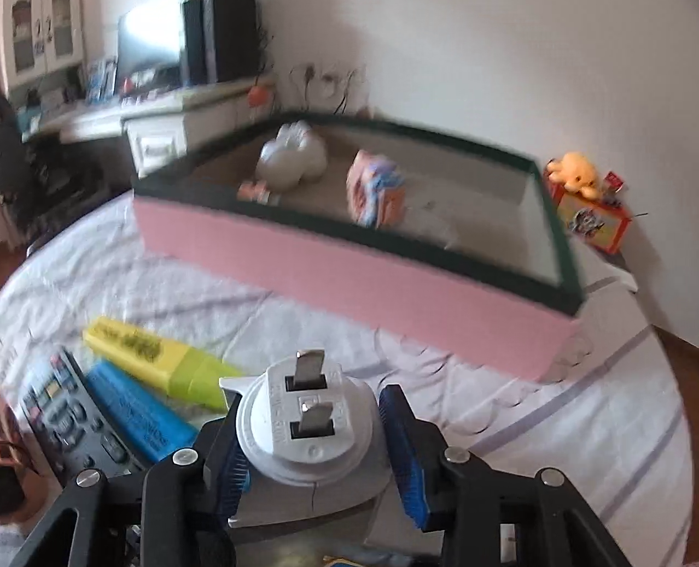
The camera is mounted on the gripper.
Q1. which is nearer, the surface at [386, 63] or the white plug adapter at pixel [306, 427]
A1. It looks like the white plug adapter at pixel [306, 427] is nearer.

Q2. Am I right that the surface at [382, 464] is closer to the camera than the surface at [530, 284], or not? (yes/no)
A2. Yes.

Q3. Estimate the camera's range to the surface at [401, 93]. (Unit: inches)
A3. It's about 43.5 inches away.

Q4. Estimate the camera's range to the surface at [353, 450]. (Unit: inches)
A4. Its depth is about 3.1 inches.

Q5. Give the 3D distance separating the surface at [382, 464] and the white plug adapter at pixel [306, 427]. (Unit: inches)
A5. roughly 1.3 inches

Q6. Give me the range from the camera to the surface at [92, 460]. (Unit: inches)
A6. Roughly 3.5 inches from the viewpoint.

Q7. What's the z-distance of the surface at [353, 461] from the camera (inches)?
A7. Looks like 3.1 inches.

